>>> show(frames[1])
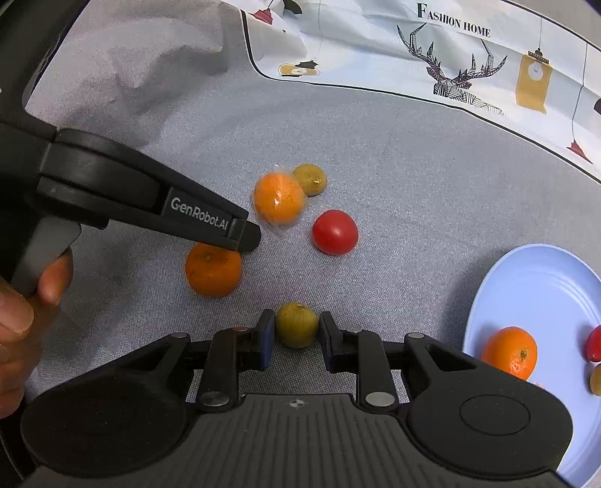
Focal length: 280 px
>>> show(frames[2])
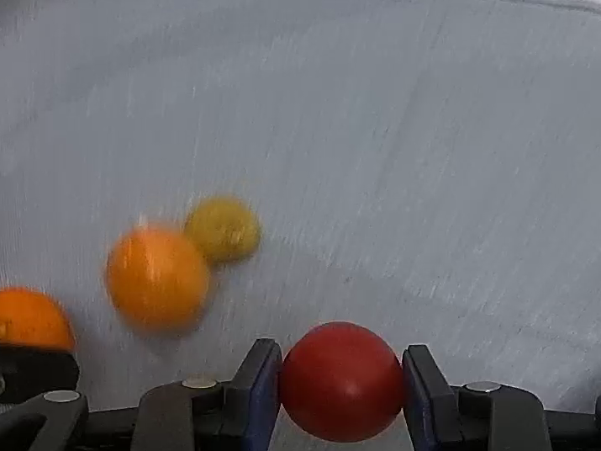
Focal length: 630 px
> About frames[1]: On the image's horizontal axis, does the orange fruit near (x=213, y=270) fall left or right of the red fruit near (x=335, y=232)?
left
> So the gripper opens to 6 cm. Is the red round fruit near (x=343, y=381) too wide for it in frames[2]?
no
